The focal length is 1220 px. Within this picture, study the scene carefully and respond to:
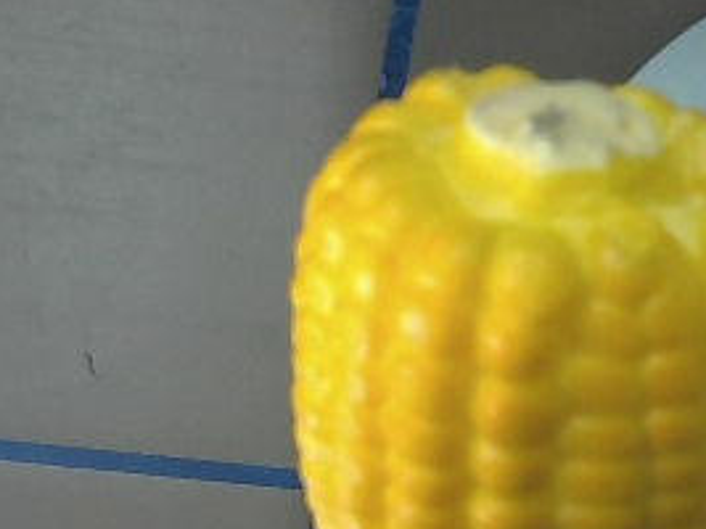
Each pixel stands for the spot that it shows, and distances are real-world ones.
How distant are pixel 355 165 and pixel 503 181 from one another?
15 mm

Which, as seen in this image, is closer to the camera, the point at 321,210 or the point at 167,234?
the point at 321,210

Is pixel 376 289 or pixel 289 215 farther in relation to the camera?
pixel 289 215

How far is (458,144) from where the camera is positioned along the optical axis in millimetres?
111

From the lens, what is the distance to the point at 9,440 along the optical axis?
522 millimetres

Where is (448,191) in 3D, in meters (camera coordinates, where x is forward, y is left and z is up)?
(0.108, -0.008, 0.006)

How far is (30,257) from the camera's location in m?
0.49

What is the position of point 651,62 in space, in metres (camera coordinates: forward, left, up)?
(0.419, -0.105, 0.071)

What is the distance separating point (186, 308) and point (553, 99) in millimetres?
395

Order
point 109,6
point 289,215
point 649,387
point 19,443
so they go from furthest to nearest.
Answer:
point 19,443 > point 289,215 > point 109,6 > point 649,387

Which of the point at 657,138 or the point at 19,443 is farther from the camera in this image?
the point at 19,443

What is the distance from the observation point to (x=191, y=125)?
1.523 feet

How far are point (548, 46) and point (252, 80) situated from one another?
0.367 feet

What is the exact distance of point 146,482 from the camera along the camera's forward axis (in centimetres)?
53.0

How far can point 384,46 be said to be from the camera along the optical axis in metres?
0.45

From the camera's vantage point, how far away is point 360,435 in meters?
0.11

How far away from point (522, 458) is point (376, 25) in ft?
1.17

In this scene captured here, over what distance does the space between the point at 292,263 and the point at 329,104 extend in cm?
6.7

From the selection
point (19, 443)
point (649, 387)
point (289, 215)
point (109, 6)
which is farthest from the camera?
point (19, 443)

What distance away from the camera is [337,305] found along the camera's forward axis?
0.11 m

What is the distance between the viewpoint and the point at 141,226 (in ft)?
1.58

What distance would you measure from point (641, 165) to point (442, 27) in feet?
1.15

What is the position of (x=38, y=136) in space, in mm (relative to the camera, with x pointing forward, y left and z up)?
(466, 118, 49)
